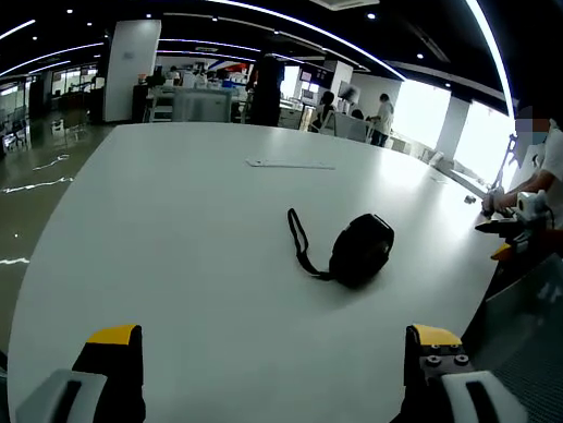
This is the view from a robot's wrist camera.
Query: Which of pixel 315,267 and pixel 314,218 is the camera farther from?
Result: pixel 314,218
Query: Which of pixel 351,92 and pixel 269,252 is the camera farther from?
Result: pixel 351,92
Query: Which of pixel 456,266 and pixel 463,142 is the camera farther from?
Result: pixel 463,142
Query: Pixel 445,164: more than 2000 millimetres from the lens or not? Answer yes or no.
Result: yes
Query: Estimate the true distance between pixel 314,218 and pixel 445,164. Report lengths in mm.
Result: 5798 millimetres
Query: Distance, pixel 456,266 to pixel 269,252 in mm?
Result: 407 millimetres
